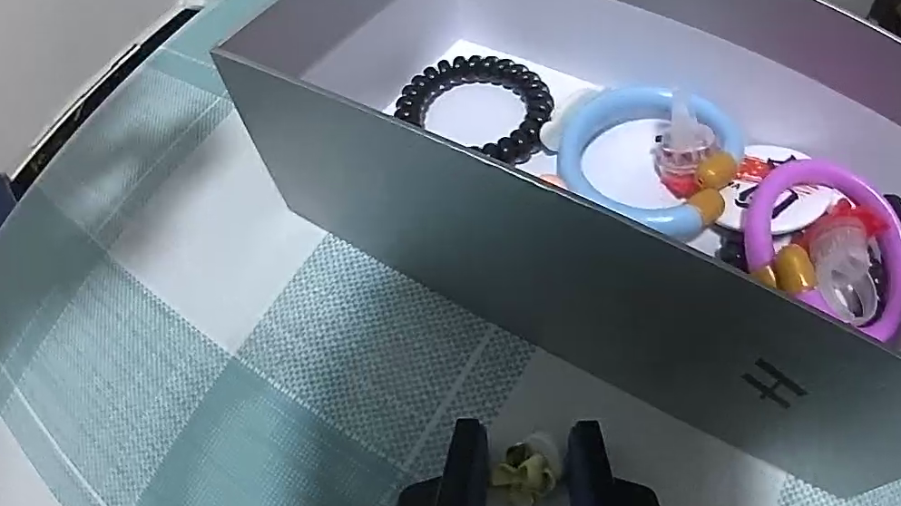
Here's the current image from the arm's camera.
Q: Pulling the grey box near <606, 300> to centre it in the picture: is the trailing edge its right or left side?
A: Right
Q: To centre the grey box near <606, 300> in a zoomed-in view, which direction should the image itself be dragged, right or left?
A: Left
